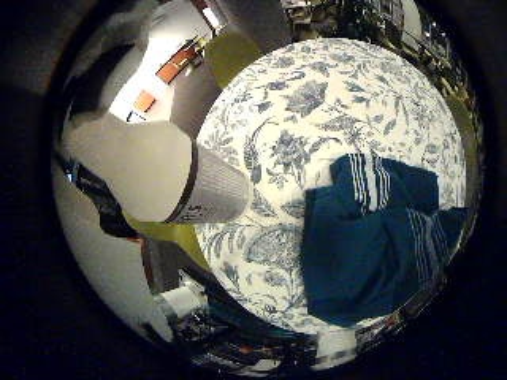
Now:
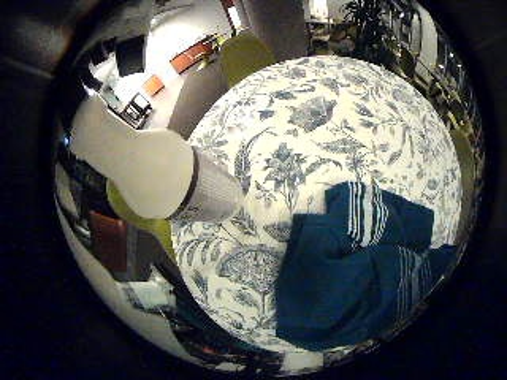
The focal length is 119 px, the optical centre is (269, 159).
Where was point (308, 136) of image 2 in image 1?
[306, 120]
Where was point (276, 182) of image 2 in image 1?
[284, 166]
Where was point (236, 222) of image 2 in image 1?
[255, 208]
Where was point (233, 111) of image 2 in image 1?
[232, 109]
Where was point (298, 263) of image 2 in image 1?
[316, 232]
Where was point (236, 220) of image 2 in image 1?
[255, 206]
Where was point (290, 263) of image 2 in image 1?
[309, 235]
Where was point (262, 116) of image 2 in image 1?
[260, 109]
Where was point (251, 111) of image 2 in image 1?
[249, 106]
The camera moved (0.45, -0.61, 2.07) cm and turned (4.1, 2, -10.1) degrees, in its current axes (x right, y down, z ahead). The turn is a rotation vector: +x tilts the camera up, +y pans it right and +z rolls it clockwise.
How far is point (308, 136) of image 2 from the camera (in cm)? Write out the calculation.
In image 1: (306, 120)
Lens distortion: small
With the camera's turn undone = (306, 120) rotated by (-4.1, -2, 10.1) degrees = (306, 136)
Shift in x = 306 - 308 = -2 px, too small to triangulate
Estimated depth ~ 20.8 cm
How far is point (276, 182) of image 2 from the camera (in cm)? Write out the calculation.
In image 1: (284, 166)
Lens distortion: small
With the camera's turn undone = (284, 166) rotated by (-4.1, -2, 10.1) degrees = (278, 177)
Shift in y = 177 - 182 = -5 px, too small to triangulate
Estimated depth ~ 18.3 cm
